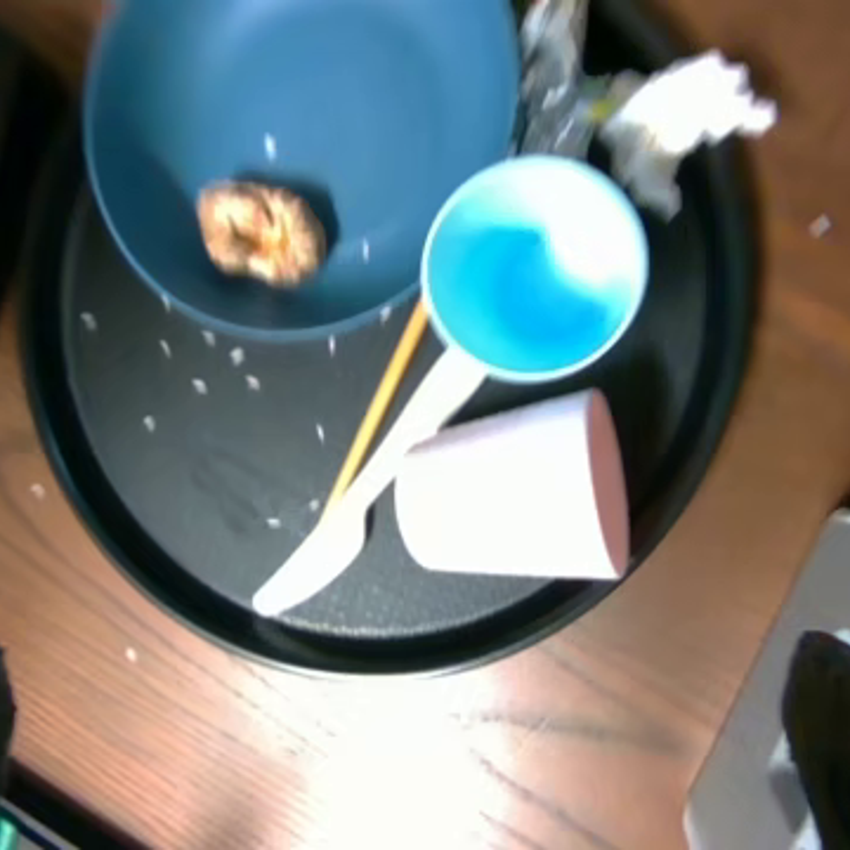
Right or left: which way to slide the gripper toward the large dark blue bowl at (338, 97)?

left

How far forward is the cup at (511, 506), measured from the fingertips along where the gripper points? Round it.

18 cm

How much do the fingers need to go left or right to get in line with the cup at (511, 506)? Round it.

4 cm to the right

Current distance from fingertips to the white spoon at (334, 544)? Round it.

29 cm

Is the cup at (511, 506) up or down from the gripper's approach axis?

down

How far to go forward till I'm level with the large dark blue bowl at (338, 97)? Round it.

33 cm

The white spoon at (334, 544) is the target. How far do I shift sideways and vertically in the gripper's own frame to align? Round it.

3 cm to the left / 14 cm down

